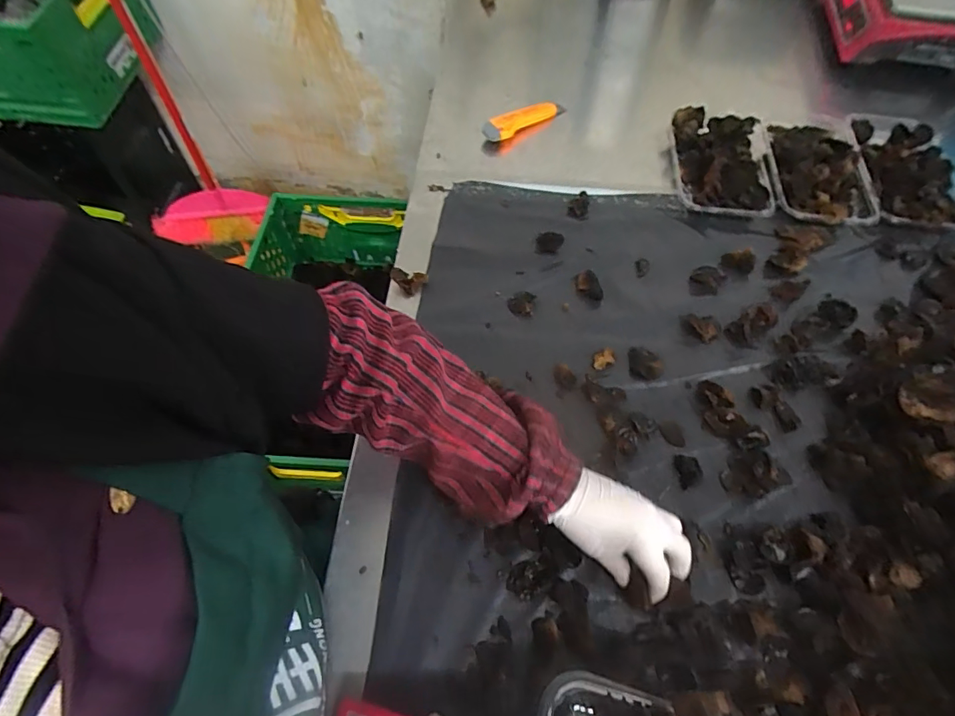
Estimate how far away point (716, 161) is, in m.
0.672
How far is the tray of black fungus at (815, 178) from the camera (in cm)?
68.5
